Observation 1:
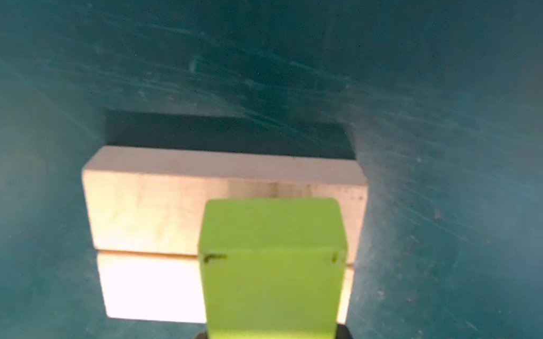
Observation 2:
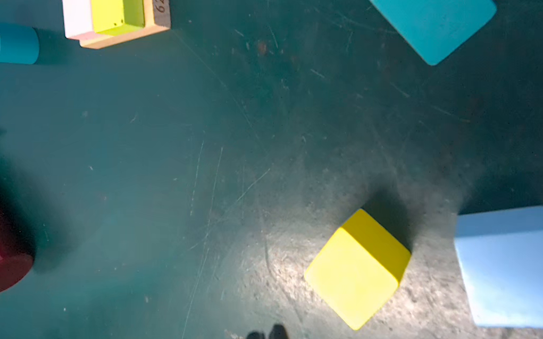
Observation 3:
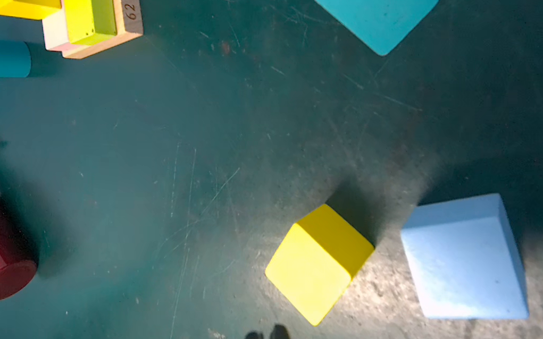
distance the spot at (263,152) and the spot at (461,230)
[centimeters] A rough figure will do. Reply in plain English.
My estimate is 10 centimeters.
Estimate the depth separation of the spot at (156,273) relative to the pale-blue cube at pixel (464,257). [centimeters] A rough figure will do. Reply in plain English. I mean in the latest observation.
About 14 centimeters further away.
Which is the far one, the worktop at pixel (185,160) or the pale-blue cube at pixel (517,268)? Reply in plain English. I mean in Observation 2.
The farther one is the worktop.
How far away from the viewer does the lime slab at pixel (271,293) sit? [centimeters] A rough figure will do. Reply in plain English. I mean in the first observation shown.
Estimated at 8 centimeters.
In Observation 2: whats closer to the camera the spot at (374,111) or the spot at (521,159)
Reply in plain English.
The spot at (521,159) is in front.
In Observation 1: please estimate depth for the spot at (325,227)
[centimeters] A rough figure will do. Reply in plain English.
Close to 7 centimeters.
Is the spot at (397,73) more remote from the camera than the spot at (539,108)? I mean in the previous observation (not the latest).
Yes
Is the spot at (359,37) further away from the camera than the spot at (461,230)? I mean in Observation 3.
Yes
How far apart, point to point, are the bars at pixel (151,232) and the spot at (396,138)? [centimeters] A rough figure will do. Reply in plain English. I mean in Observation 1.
Looks like 7 centimeters.
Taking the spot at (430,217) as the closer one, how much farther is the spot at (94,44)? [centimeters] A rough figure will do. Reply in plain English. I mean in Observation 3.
The spot at (94,44) is 9 centimeters farther back.
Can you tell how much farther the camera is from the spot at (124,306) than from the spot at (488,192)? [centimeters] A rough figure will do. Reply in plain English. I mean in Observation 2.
Looks like 13 centimeters.
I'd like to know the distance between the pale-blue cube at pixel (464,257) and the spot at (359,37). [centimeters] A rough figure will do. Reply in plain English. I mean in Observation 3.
approx 8 centimeters
